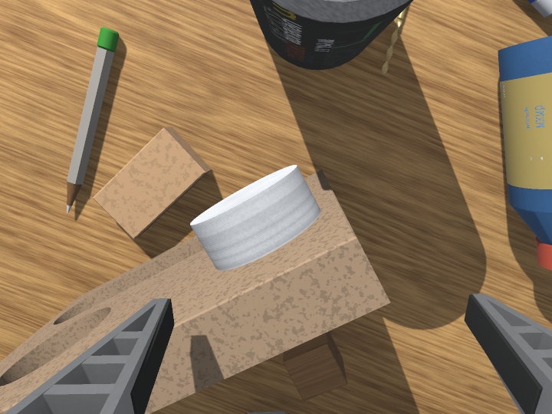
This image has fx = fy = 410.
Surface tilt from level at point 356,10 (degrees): 45
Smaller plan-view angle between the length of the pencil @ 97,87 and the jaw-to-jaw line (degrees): 70
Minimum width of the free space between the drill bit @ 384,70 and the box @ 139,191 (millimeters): 108
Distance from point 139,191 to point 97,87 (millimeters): 61
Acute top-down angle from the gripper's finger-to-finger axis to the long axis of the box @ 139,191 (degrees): 41
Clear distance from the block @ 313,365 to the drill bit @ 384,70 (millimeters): 149
